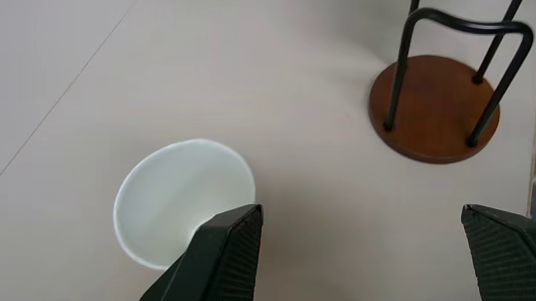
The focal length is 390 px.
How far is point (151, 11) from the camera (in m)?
0.384
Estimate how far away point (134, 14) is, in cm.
38.4
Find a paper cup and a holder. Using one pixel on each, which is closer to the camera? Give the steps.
Paper cup: at (196, 179), depth ≈ 24.7 cm
Holder: at (446, 121), depth ≈ 30.9 cm
Depths: 24.7 < 30.9
Closer: paper cup
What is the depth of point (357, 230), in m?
0.287
